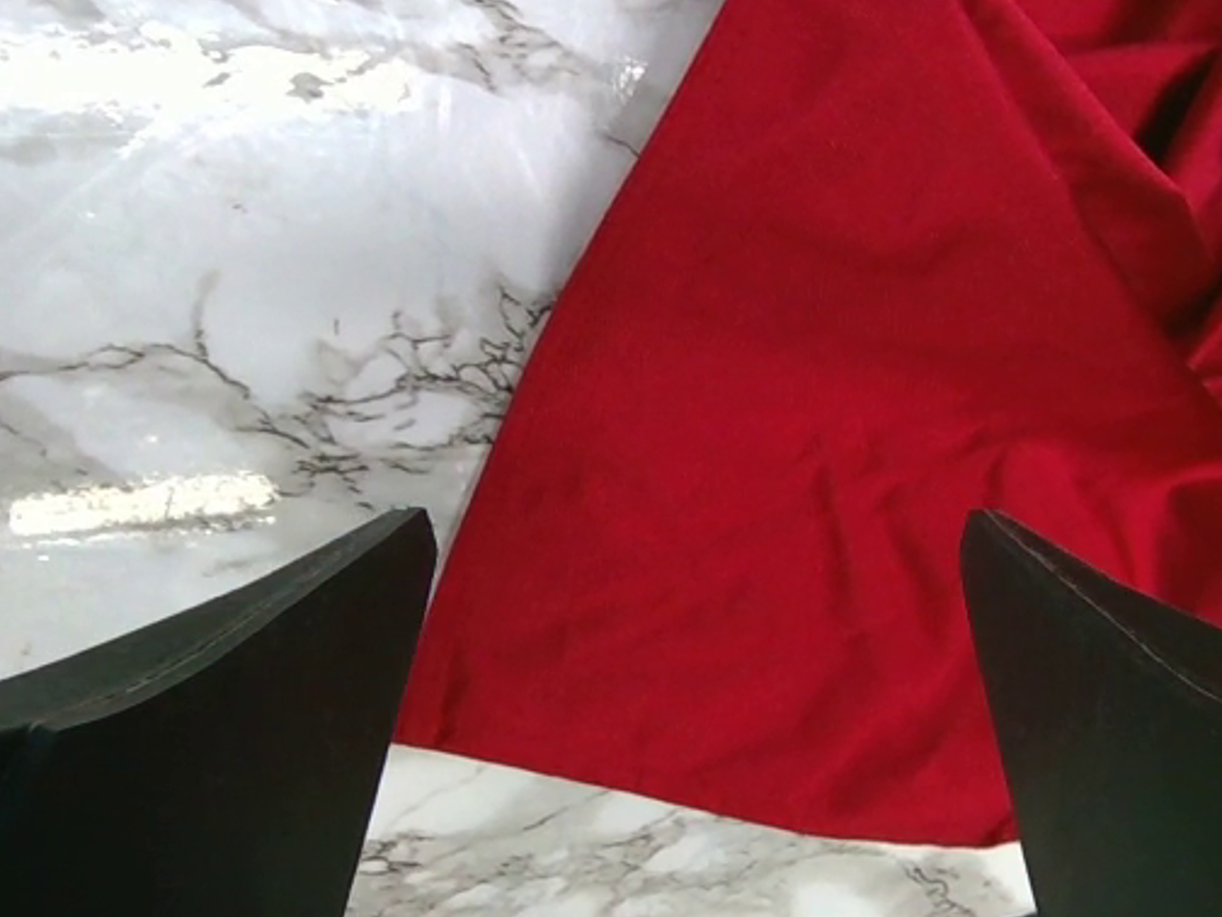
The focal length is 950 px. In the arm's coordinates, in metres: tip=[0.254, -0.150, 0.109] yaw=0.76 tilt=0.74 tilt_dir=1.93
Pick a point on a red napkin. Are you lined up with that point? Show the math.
Red napkin: pixel (1085, 221)
Where the gripper would land, going straight down: (583, 421)
Offset right in the image ≈ 0.133 m
Offset up in the image ≈ 0.047 m
Image right, in the arm's axes = (cos(yaw), sin(yaw)) = (cos(0.76), sin(0.76)) = (0.725, 0.689)
Image up, in the arm's axes = (-sin(yaw), cos(yaw)) = (-0.689, 0.725)
Move = offset right · image right + offset up · image up = 0.133 · (0.725, 0.689) + 0.047 · (-0.689, 0.725) = (0.064, 0.126) m
New position = tip + move = (0.254, -0.150) + (0.064, 0.126) = (0.318, -0.024) m
Distance to move = √(0.064² + 0.126²) = 0.141 m
Lined up (within 0.02 m)? 0.141 ≥ 0.02, so no
